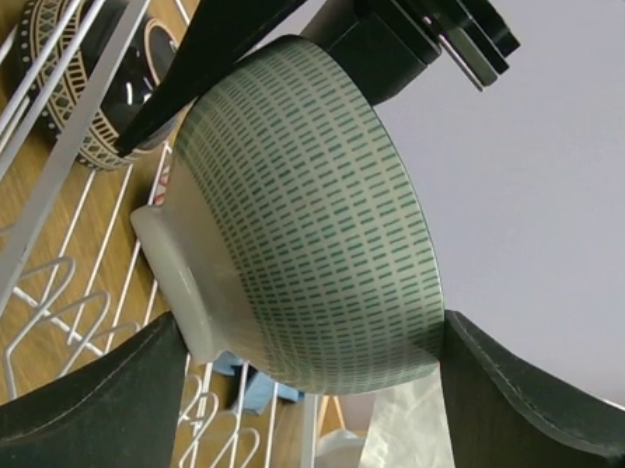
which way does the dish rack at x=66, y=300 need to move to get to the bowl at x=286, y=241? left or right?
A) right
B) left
A) right
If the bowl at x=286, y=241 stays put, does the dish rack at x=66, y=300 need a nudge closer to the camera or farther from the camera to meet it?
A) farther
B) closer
B) closer
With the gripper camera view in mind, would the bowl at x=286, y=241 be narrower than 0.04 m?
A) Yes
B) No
B) No
